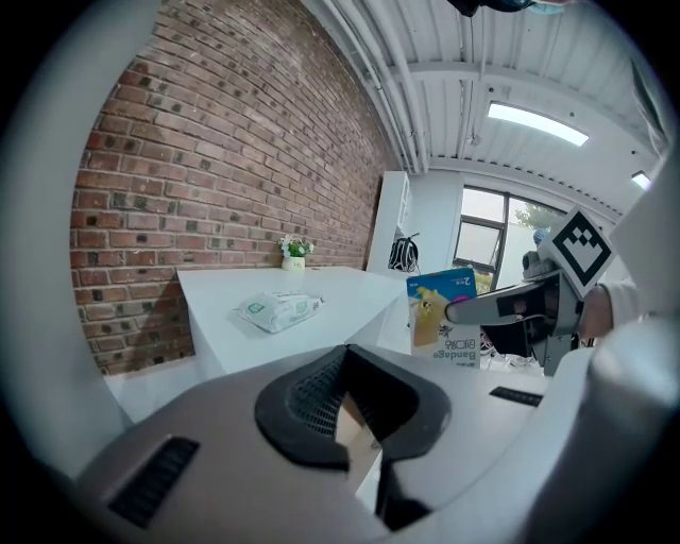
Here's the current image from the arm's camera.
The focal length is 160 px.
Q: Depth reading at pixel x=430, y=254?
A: approx. 269.5 cm
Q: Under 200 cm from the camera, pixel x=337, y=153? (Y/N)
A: Y
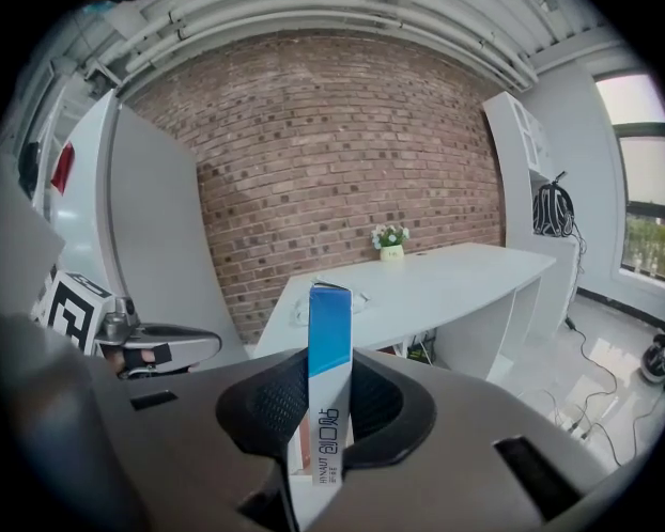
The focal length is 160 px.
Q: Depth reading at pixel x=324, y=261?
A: approx. 86.4 cm
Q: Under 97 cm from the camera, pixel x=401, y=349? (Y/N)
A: Y
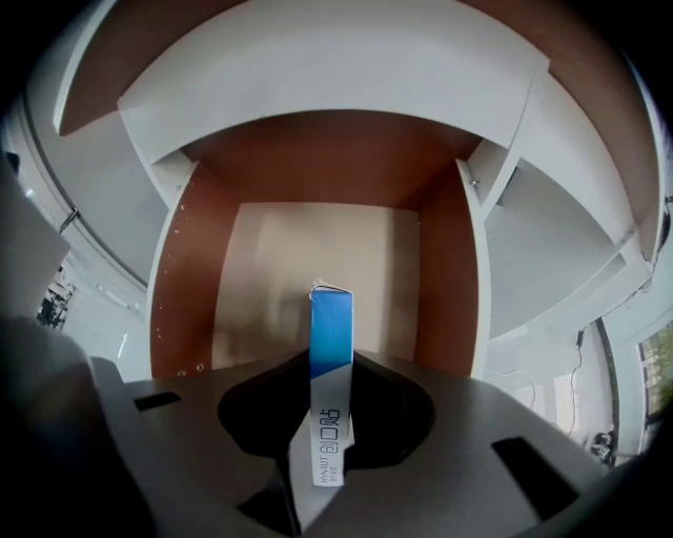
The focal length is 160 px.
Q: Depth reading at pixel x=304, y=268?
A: approx. 19.2 cm
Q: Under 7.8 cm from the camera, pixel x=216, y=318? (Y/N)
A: N
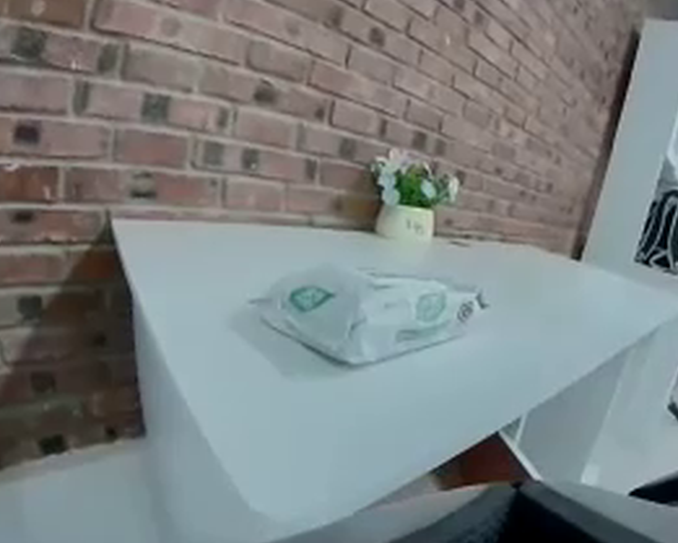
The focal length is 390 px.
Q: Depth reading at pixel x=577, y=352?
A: approx. 35.0 cm
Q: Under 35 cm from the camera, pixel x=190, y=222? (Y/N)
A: N
